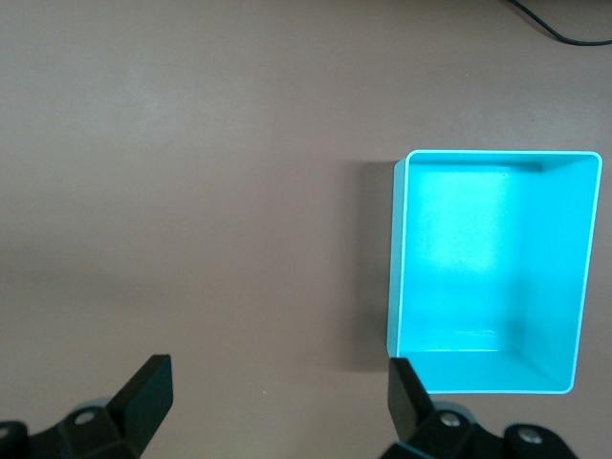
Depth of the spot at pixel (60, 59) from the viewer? ~20.7 inches
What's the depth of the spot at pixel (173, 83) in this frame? ~20.9 inches
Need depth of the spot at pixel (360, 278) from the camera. ~22.6 inches
